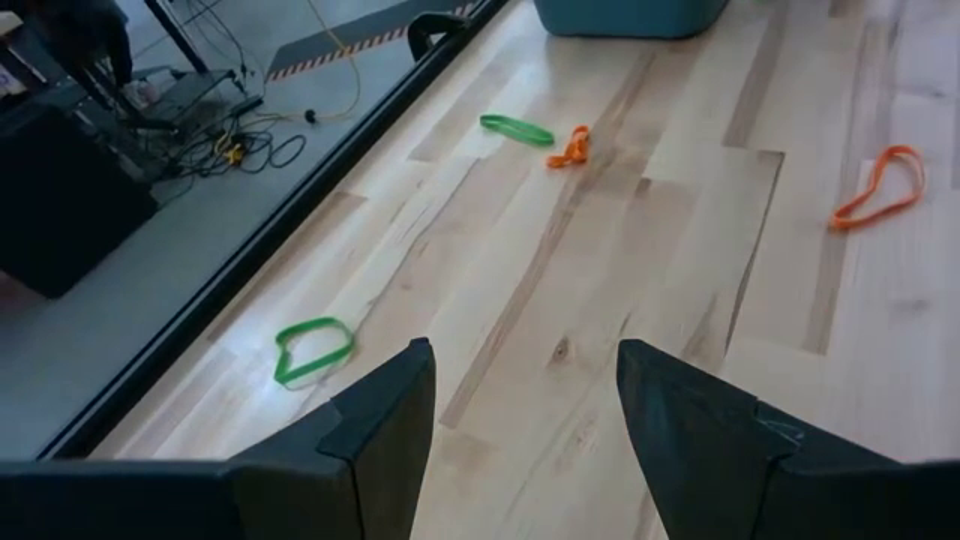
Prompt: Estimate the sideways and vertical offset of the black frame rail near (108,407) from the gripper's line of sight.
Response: Left 10.9 inches, then down 5.9 inches.

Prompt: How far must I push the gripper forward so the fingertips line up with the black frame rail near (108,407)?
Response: ~7.5 inches.

